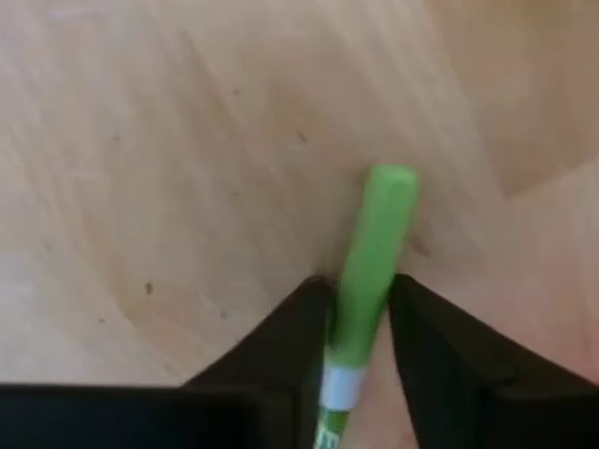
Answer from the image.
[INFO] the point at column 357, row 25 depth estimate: 8 centimetres
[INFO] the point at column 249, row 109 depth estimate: 9 centimetres
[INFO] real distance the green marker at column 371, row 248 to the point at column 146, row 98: 5 centimetres
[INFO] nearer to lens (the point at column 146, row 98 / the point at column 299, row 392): the point at column 299, row 392
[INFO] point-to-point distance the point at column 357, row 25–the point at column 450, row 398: 7 centimetres
